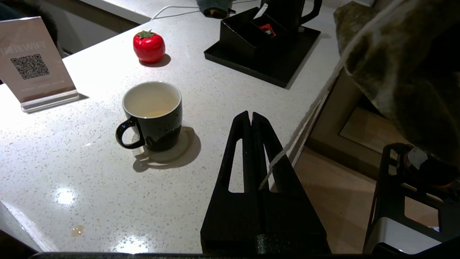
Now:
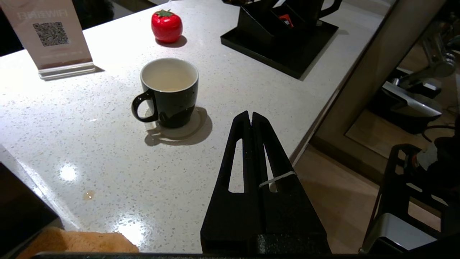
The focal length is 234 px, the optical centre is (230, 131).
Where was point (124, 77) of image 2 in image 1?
[109, 103]
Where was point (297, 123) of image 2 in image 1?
[286, 134]
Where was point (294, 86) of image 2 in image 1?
[281, 96]
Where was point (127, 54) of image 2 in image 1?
[111, 78]
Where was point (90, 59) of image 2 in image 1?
[73, 87]
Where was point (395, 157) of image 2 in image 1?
[388, 156]
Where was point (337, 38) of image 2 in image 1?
[320, 43]
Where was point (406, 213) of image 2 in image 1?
[403, 214]
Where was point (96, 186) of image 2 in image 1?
[85, 220]
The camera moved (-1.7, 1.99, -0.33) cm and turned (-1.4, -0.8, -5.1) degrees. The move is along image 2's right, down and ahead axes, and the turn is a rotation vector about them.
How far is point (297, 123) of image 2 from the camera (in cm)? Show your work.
Same point in image 1: (286, 134)
Lens distortion: small
With the camera's turn undone = (286, 134) rotated by (1.4, 0.8, 5.1) degrees = (289, 133)
Parallax in y = 133 − 123 = 10 px
Pixels from centre = 133 − 131 = 2 px
Depth = (focal length × move down − pixels from centre × move ahead) / parallax = (234 × 1.99 − 2 × (-0.33)) / 10 = (465.66 − (-0.66)) / 10 = 466.32 / 10 = 46.6 cm
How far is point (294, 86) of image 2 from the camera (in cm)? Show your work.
Same point in image 1: (281, 96)
Lens distortion: small
With the camera's turn undone = (281, 96) rotated by (1.4, 0.8, 5.1) degrees = (288, 95)
Parallax in y = 95 − 86 = 9 px, too small to triangulate
Depth by eye ≈ 54.7 cm
